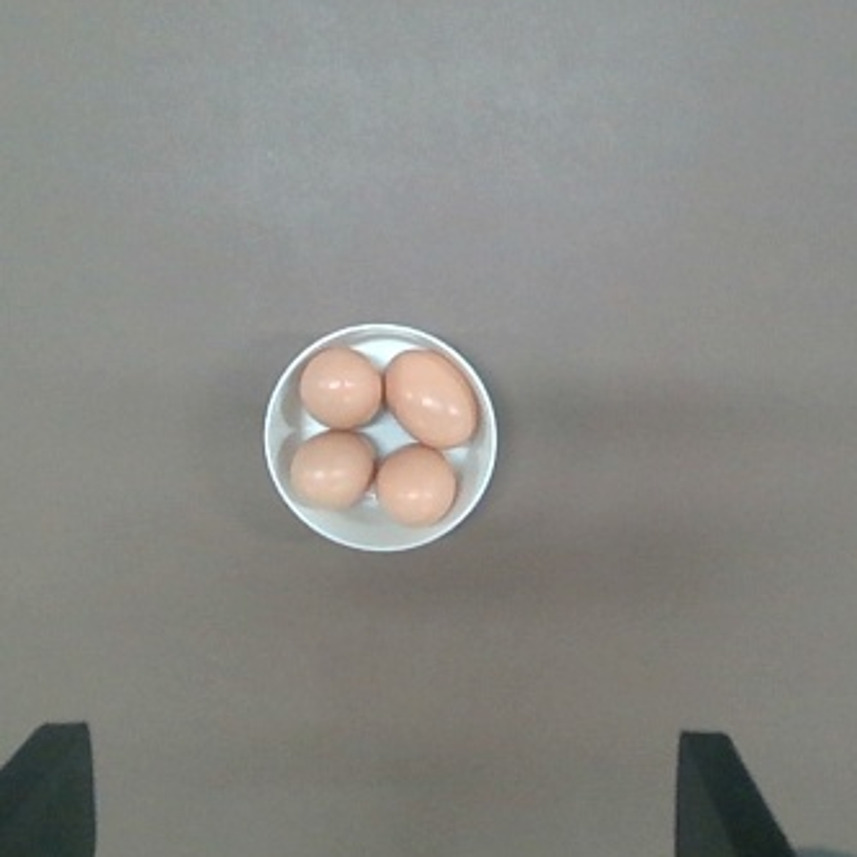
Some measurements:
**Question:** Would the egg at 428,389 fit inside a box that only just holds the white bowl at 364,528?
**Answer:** yes

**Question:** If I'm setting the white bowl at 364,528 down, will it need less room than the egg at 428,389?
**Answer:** no

